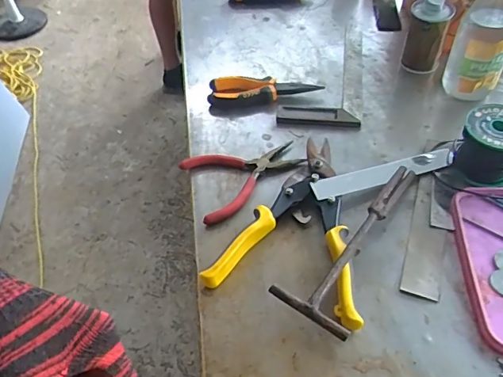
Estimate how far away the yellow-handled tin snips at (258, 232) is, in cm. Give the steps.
Edges: (309, 139), (355, 330)
Real size across the view ≈ 21.4 cm
Size in the image = √((355 − 309)² + (330 − 139)²) = 196 px
Focal length ≈ 450 px
Depth = focal length × real size / size in the image = 450 × 21.4 / 196 = 49.1 cm
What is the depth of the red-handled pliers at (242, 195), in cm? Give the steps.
Edges: (178, 165), (306, 159)
Real size across the view ≈ 15.5 cm
Size in the image = √((306 − 178)² + (165 − 159)²) = 128 px
Depth = focal length × real size / size in the image = 450 × 15.5 / 128 = 54.5 cm
